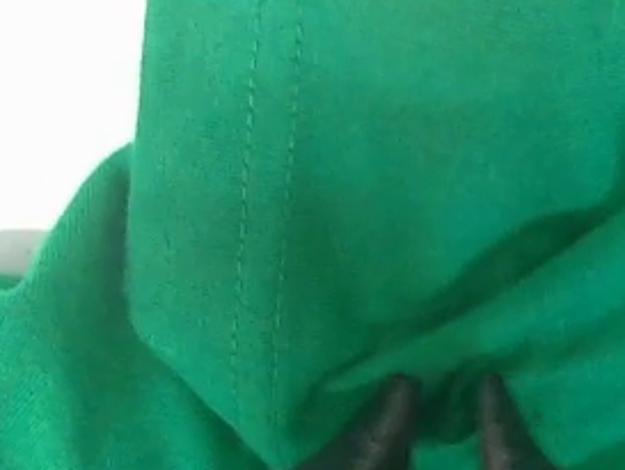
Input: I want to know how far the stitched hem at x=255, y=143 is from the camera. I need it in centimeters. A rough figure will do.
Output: 13 cm.
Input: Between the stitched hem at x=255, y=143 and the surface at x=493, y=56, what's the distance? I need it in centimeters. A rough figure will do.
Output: 3 cm.
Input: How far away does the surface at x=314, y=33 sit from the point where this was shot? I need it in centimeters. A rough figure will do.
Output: 12 cm.
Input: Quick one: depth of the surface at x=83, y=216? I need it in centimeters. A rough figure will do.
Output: 13 cm.
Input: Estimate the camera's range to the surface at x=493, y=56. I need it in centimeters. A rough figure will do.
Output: 12 cm.
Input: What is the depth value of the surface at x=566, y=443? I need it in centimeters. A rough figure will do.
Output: 15 cm.
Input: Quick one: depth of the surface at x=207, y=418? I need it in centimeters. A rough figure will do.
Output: 14 cm.
